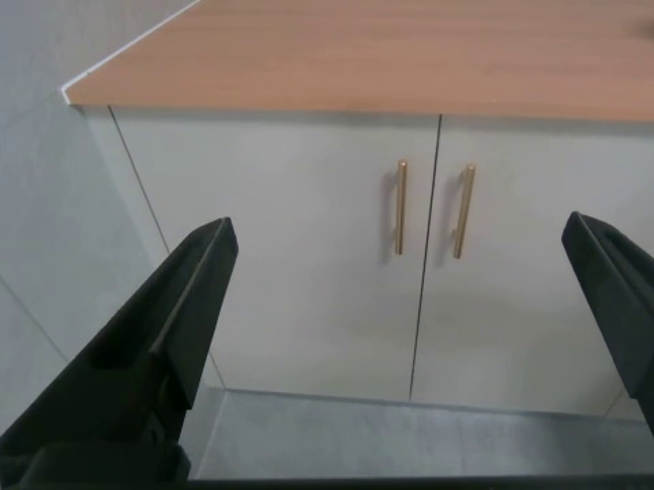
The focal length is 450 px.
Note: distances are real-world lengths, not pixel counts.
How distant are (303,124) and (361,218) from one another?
153 millimetres

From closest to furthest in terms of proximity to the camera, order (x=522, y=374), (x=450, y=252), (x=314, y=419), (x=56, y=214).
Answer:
(x=56, y=214), (x=450, y=252), (x=522, y=374), (x=314, y=419)

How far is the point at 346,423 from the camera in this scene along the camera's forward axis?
101.3 cm

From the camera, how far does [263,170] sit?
585mm

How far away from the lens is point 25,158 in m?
0.509

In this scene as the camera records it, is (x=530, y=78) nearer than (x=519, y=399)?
Yes

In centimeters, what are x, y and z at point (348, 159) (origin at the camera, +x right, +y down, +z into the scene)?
(2.6, -10.5, 55.3)

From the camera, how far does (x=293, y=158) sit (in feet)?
1.855

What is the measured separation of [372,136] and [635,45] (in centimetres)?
44.2

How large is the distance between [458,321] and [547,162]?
0.319 meters

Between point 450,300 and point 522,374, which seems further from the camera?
point 522,374

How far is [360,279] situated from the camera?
0.694 m

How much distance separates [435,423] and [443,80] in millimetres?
772

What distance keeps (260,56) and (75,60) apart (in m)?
0.223

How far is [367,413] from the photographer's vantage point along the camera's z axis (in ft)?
3.367

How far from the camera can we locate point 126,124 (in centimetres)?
57.6

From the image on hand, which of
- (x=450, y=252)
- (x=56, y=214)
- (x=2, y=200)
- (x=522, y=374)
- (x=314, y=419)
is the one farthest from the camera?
(x=314, y=419)

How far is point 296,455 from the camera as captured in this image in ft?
3.201

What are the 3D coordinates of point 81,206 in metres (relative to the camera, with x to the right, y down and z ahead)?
(-0.310, -0.049, 0.589)

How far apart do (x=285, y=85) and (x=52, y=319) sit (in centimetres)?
39.3

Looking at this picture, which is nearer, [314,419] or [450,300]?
[450,300]

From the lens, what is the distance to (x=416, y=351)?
0.803m

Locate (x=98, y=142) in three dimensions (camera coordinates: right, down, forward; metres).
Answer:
(-0.296, -0.133, 0.605)
